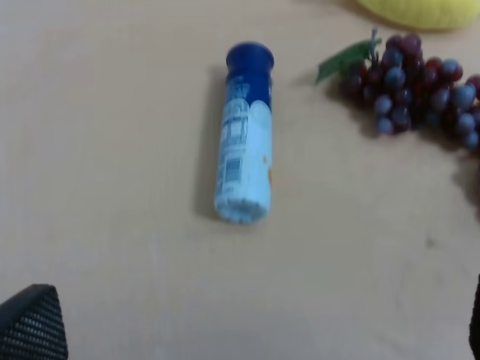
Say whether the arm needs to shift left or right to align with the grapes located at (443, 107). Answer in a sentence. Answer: To center on the grapes located at (443, 107), the arm must translate right.
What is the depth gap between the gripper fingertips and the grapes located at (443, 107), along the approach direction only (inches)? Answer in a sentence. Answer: Along the gripper's pointing direction, the grapes located at (443, 107) lies ahead of the fingertips by 13.9in.
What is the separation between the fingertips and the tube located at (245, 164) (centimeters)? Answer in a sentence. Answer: The distance separating the tube located at (245, 164) from the fingertips is 31.2cm.
